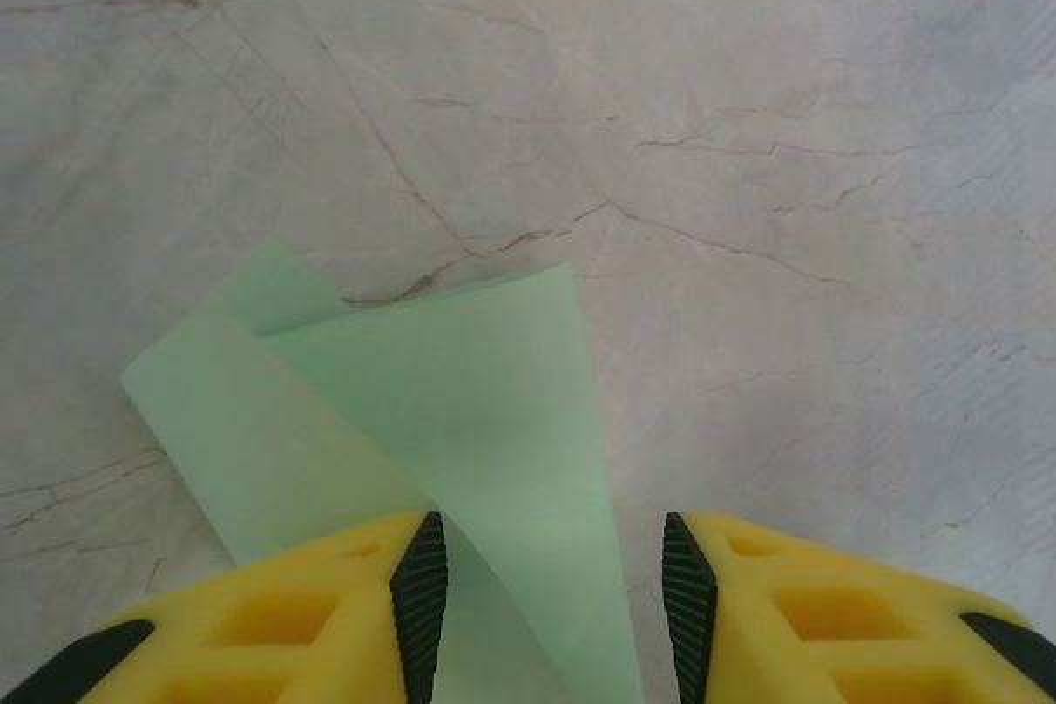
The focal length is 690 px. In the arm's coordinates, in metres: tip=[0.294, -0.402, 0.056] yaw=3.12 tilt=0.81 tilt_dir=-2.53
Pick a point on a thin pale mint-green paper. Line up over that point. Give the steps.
Thin pale mint-green paper: at (281, 469)
Spot straight below the gripper: (426, 489)
Offset right in the image ≈ -0.024 m
Offset up in the image ≈ 0.007 m
Image right, in the arm's axes = (cos(yaw), sin(yaw)) = (cos(3.12), sin(3.12)) = (-1.000, 0.022)
Image up, in the arm's axes = (-sin(yaw), cos(yaw)) = (-0.022, -1.000)
Move = offset right × image right + offset up × image up = -0.024 × (-1.000, 0.022) + 0.007 × (-0.022, -1.000) = (0.024, -0.008) m
Goal = tip + move = (0.294, -0.402) + (0.024, -0.008) = (0.318, -0.410) m
Distance to move = √(0.024² + (-0.008)²) = 0.025 m
Lined up to begin with (within 0.02 m)? 0.025 ≥ 0.02, so no
